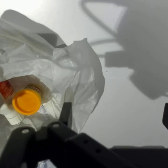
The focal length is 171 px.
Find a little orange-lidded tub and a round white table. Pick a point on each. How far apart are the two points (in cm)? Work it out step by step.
Little orange-lidded tub: pixel (27, 100), depth ~ 31.7 cm
Round white table: pixel (127, 112), depth ~ 42.0 cm
Difference across the image ~ 21.4 cm
Depth difference = 42.0 - 31.7 = 10.3 cm
Distance = sqrt(difference across the image**2 + depth difference**2) = sqrt(21.4**2 + 10.3**2) = 23.7 cm
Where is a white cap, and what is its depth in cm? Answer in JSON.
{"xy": [12, 115], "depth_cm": 33.6}
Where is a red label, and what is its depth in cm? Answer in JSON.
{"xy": [5, 89], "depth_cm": 32.4}
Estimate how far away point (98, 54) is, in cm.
34.3
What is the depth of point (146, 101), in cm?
40.5
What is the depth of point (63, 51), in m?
0.285
